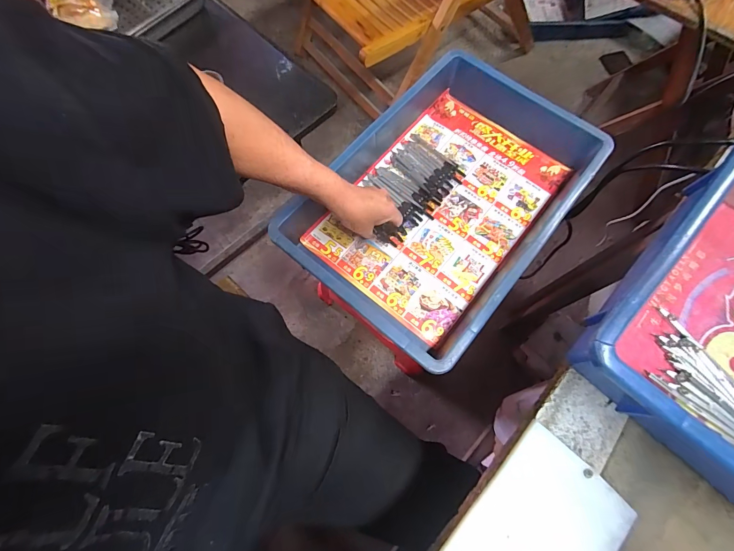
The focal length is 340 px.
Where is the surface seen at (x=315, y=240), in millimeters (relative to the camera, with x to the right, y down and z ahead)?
(-76, -53, 518)

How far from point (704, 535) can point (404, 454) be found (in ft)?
0.844

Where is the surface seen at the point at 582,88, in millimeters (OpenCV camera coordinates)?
(758, -658, 1213)

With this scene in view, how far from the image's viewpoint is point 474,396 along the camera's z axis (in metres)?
0.842

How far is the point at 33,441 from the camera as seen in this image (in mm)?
129

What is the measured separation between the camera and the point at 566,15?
4.111 feet

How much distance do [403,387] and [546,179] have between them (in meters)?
0.601

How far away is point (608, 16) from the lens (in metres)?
1.133

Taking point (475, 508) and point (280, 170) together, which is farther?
point (280, 170)

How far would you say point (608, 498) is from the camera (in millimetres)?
263

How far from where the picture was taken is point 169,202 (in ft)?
0.679

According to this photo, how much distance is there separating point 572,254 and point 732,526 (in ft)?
2.690

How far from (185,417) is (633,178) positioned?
1129 mm

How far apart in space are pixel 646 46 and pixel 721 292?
133.3 cm

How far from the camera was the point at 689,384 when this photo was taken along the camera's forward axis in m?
0.284

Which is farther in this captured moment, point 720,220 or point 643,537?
point 720,220

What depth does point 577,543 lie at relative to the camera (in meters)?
0.253

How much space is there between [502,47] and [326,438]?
1428 millimetres

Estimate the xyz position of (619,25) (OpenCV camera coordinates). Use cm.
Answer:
(84.1, -83.2, 114.5)

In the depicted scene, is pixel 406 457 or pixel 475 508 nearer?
pixel 475 508

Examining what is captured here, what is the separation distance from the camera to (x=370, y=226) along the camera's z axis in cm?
44.7

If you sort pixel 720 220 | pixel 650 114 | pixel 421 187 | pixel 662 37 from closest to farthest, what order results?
pixel 720 220, pixel 421 187, pixel 650 114, pixel 662 37

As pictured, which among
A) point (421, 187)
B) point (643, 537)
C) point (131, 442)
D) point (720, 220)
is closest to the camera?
point (131, 442)
